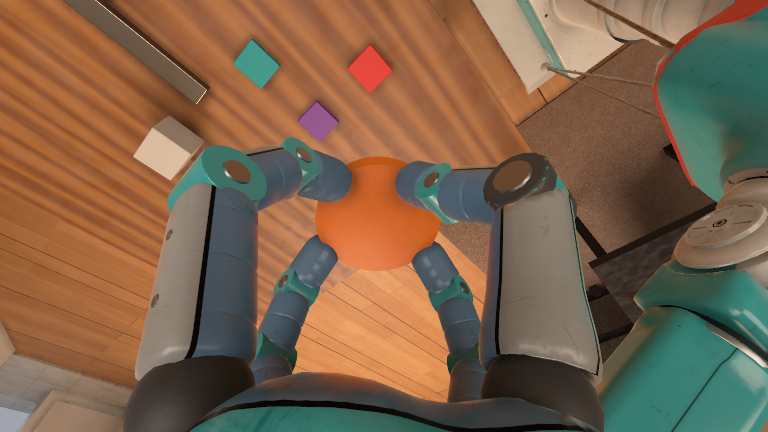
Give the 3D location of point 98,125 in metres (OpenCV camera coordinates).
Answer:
(-0.483, -0.153, 0.538)

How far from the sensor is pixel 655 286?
0.282 meters

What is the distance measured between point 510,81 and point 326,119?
1.008 meters

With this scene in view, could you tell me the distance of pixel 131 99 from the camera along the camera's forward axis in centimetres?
51.2

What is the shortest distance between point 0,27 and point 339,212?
2.204ft

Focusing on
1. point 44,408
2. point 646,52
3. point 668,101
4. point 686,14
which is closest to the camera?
point 668,101

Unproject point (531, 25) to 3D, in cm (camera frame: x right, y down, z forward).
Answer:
(46.8, -60.4, 100.9)

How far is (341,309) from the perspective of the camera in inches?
84.69

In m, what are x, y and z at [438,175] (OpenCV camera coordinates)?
(0.016, -0.012, 0.092)

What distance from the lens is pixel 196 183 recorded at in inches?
2.39

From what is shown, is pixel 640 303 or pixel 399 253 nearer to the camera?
pixel 399 253

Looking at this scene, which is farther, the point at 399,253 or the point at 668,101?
the point at 668,101

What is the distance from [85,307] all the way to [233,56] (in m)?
2.541

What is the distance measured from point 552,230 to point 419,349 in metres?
2.645

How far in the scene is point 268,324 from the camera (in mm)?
115

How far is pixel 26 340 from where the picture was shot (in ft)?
7.683

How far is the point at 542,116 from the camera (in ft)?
4.347

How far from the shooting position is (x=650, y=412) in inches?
8.36

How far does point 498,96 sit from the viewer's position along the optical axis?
1.288m

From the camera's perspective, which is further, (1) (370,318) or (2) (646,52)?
(1) (370,318)

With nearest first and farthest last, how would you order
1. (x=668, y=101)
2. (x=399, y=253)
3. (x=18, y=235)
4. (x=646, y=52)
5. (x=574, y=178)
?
1. (x=399, y=253)
2. (x=668, y=101)
3. (x=646, y=52)
4. (x=574, y=178)
5. (x=18, y=235)

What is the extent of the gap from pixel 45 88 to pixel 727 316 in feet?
2.835

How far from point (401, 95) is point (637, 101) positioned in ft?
4.252
